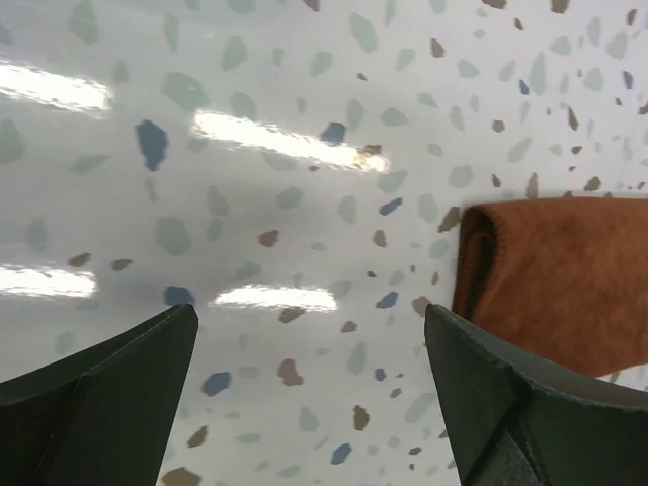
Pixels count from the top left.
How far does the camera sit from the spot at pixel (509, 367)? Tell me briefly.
Estimated at 8.6 centimeters.
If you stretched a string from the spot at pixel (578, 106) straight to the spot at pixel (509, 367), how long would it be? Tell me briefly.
approx 27.0 centimeters
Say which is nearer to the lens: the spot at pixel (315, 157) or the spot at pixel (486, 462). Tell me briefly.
Going with the spot at pixel (486, 462).
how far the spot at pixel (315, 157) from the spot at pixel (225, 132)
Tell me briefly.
About 4.7 centimeters.
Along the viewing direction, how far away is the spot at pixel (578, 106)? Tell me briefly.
Roughly 28.0 centimeters from the viewpoint.
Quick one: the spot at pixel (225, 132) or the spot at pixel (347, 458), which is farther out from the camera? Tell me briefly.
Probably the spot at pixel (347, 458).
